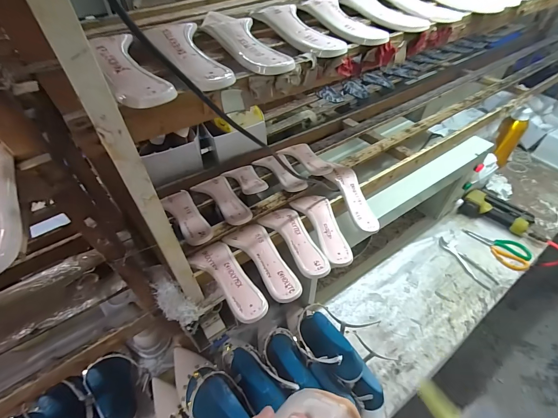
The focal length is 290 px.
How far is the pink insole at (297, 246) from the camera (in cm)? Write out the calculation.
Edges: (273, 212), (326, 275)
True span across the line of sight: about 15.6 cm
Apparent span = sqrt((326 - 273)^2 + (275 - 212)^2) = 82 px
Depth = focal length * true span / apparent span = 290 * 15.6 / 82 = 55.2 cm
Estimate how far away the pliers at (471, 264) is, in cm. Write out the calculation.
Edges: (441, 236), (497, 285)
True span across the line of sight: about 23.1 cm
Apparent span = sqrt((497 - 441)^2 + (285 - 236)^2) = 74 px
Depth = focal length * true span / apparent span = 290 * 23.1 / 74 = 90.5 cm
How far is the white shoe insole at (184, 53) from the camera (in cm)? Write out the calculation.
Edges: (165, 25), (222, 89)
True span across the line of sight: about 10.1 cm
Apparent span = sqrt((222 - 165)^2 + (89 - 25)^2) = 86 px
Depth = focal length * true span / apparent span = 290 * 10.1 / 86 = 34.1 cm
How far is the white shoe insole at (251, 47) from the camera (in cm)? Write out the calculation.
Edges: (212, 11), (280, 74)
True span across the line of sight: about 12.0 cm
Apparent span = sqrt((280 - 212)^2 + (74 - 11)^2) = 93 px
Depth = focal length * true span / apparent span = 290 * 12.0 / 93 = 37.4 cm
